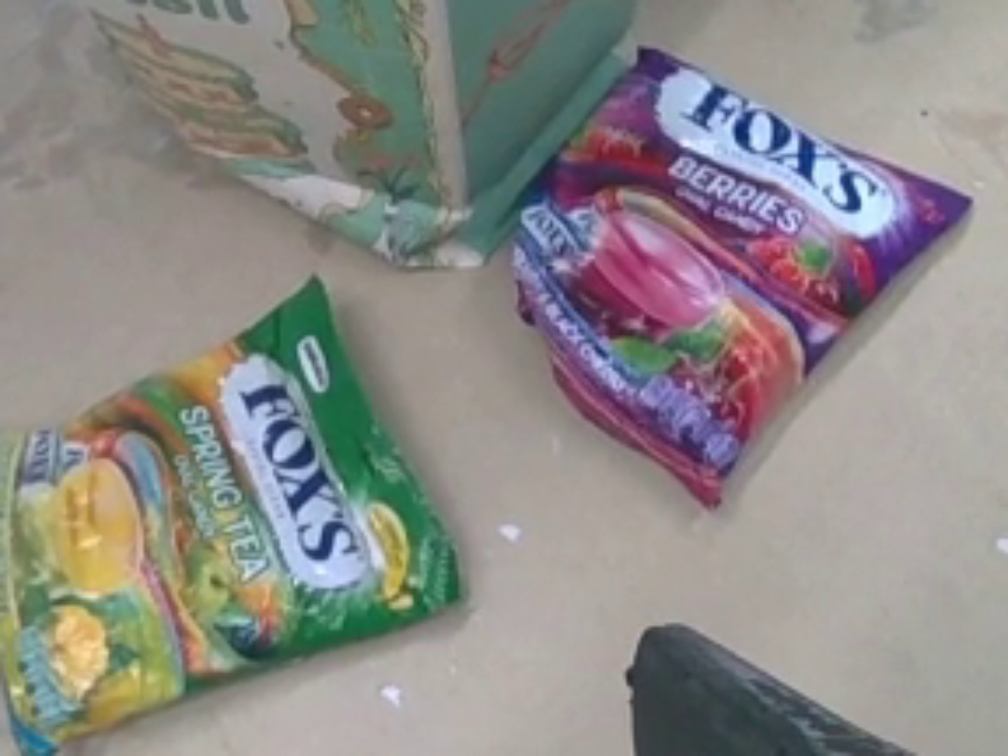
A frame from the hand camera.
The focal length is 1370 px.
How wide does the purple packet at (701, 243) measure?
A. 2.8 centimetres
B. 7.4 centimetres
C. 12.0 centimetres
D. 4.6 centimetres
C. 12.0 centimetres
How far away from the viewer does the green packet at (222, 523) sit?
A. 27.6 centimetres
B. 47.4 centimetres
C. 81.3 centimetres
B. 47.4 centimetres
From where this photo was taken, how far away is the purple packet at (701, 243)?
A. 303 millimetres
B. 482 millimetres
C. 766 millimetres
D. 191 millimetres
B. 482 millimetres
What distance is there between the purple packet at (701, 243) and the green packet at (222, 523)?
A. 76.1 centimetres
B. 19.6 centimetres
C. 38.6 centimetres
B. 19.6 centimetres
